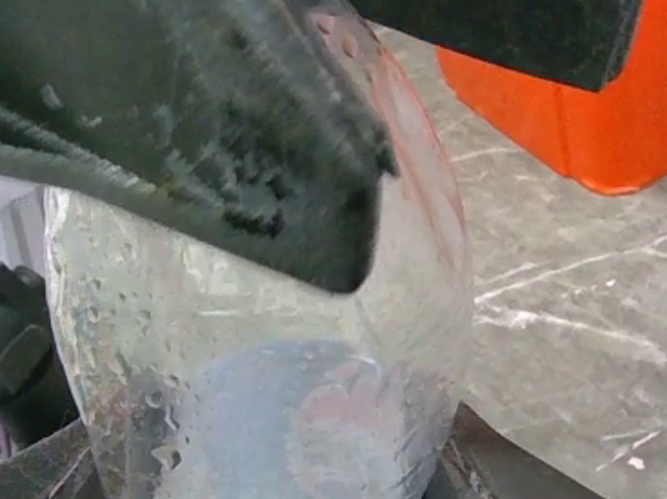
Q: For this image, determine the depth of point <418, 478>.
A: ~97mm
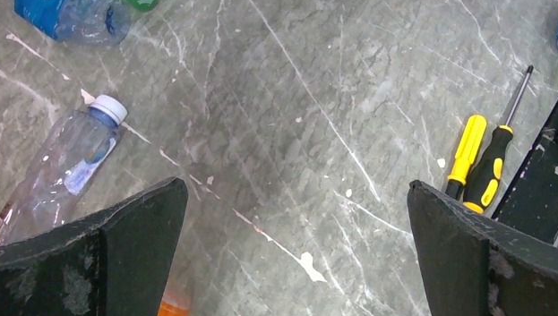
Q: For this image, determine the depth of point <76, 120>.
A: ~374mm
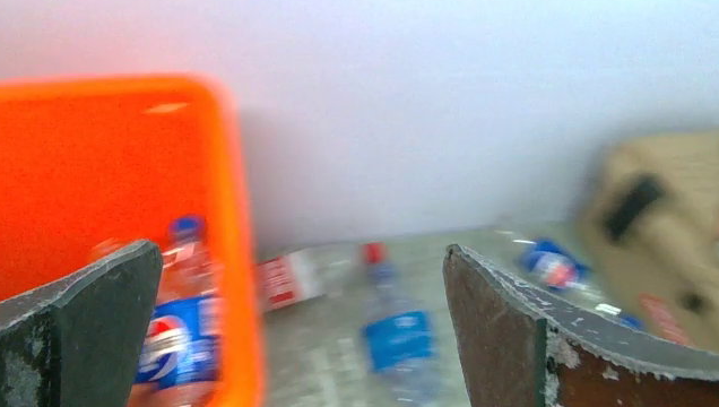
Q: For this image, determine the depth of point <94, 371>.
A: ~103mm
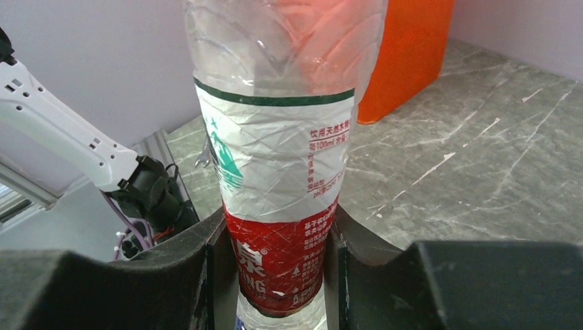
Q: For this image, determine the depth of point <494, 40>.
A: ~631mm
